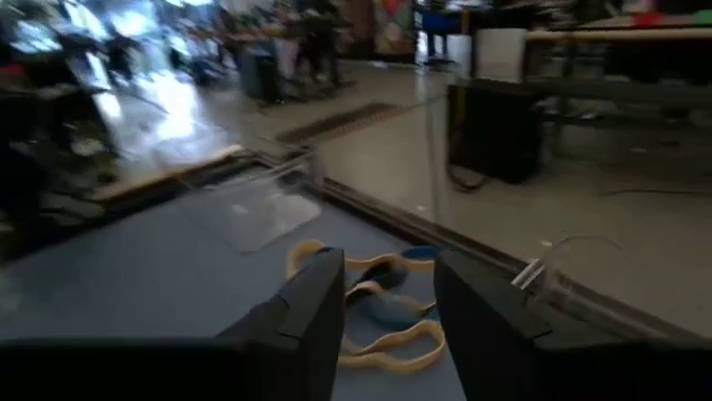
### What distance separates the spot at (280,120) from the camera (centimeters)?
381.0cm, roughly.

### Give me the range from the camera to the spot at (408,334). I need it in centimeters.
Close to 33.1cm.

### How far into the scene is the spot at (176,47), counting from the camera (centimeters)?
421.9cm from the camera.

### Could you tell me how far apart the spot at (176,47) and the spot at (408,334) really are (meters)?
Roughly 4.869m in a straight line.

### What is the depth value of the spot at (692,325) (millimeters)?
Maybe 1291mm.

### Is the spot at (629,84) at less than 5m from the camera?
yes

